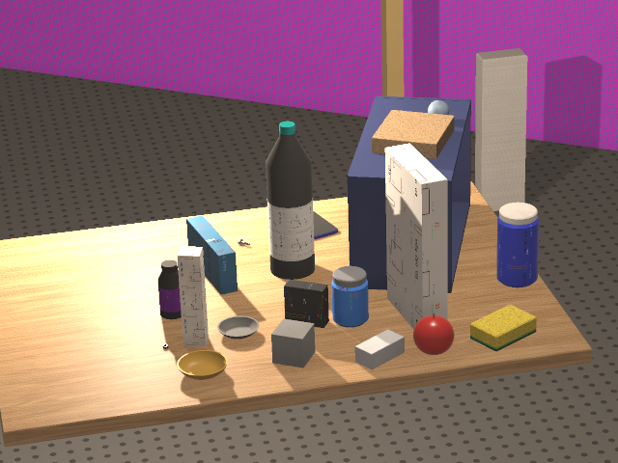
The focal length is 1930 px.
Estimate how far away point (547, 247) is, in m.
5.617
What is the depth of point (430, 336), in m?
3.443
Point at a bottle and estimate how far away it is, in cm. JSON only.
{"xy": [290, 206], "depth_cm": 369.1}
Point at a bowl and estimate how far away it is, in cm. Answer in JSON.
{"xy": [202, 364], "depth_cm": 347.1}
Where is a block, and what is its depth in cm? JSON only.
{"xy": [293, 342], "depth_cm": 344.0}
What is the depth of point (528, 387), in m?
4.921
